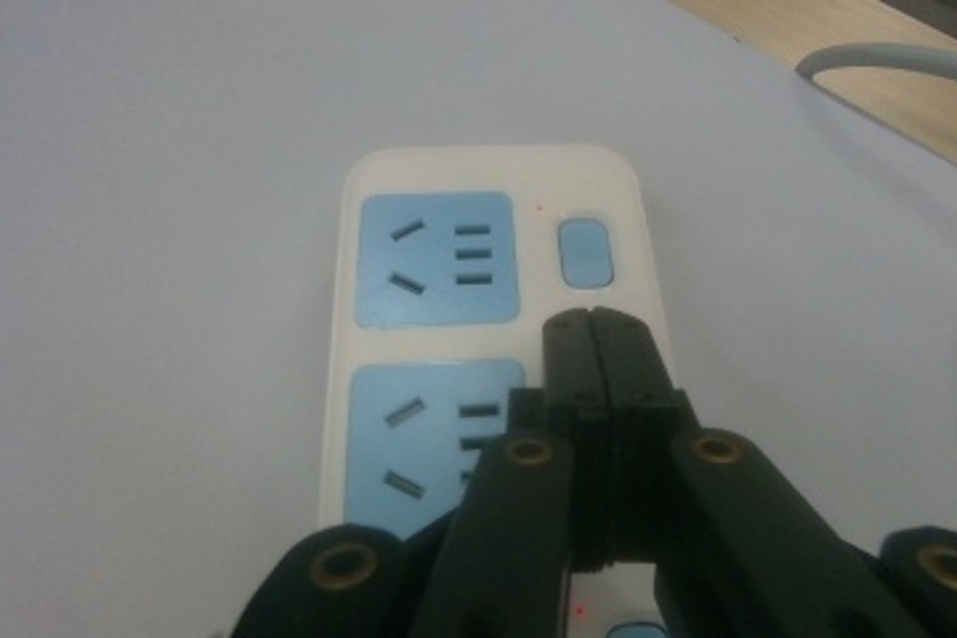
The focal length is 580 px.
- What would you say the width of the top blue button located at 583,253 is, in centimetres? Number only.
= 1.2
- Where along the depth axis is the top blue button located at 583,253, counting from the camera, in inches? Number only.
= 5.1
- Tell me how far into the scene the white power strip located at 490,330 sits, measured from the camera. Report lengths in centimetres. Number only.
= 12.1
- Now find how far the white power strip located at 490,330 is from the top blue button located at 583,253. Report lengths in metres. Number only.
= 0.028
